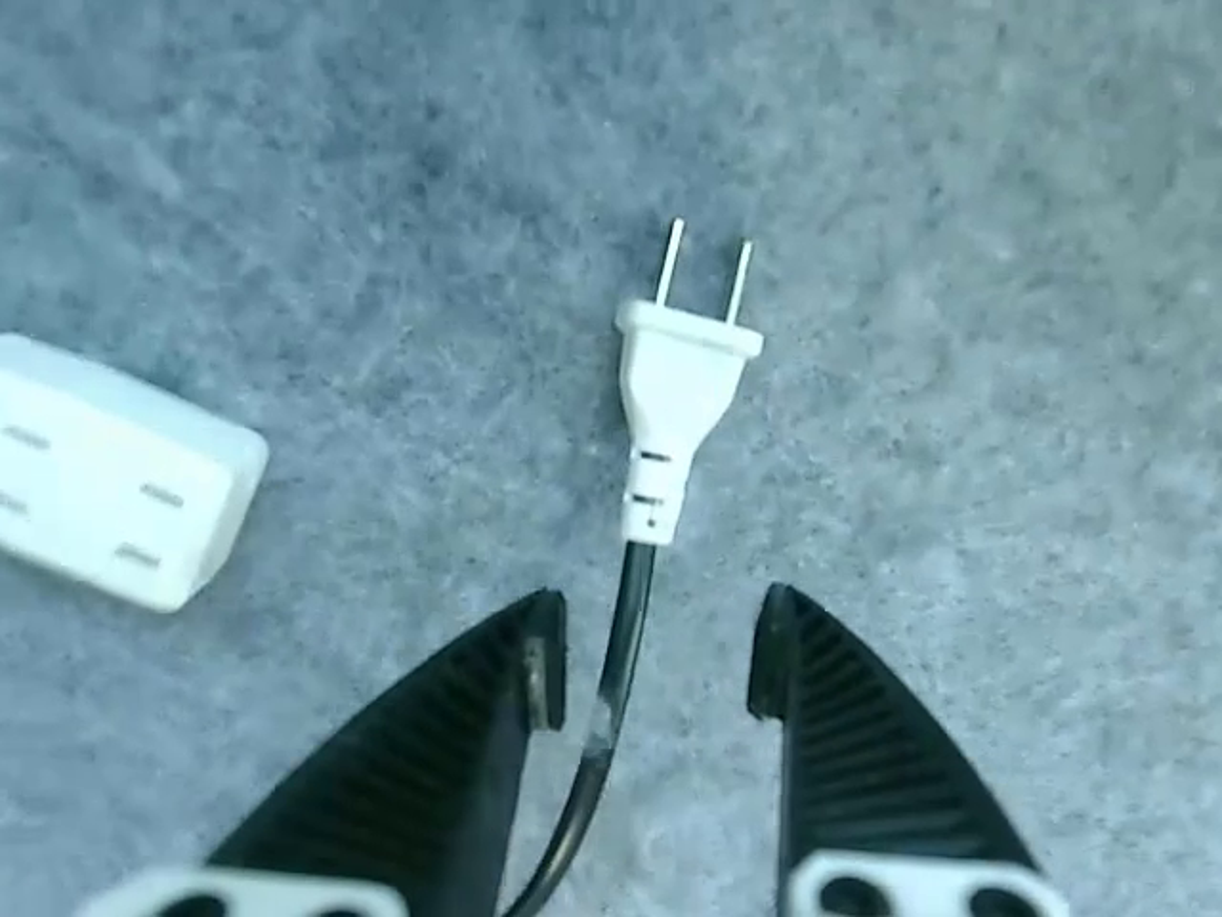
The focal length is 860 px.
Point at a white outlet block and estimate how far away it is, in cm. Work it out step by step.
Location: (115, 478)
Endpoints: (62, 572), (141, 381)
Size in the image = √((141 - 62)² + (572 - 381)²) = 207 px
Real size ≈ 3.4 cm
Distance from the camera = focal length × real size / size in the image = 860 × 3.4 / 207 = 14.1 cm
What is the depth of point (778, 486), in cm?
16.0
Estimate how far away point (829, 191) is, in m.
0.144
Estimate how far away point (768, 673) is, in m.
0.116
